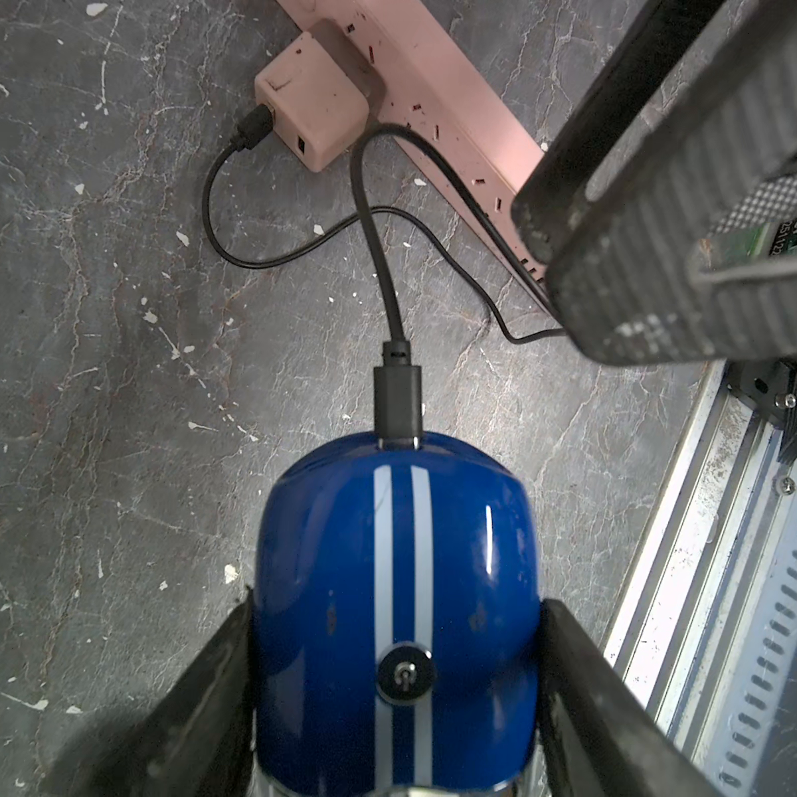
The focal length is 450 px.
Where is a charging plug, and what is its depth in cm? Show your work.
Pixel: (305, 87)
Endpoints: (276, 132), (345, 73)
Size in the image = √((345 − 276)² + (132 − 73)²) = 91 px
Real size ≈ 3.8 cm
Distance = focal length × real size ÷ size in the image = 450 × 3.8 ÷ 91 = 18.8 cm
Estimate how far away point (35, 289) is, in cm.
18.7
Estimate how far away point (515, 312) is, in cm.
24.0
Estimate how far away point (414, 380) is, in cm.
7.8
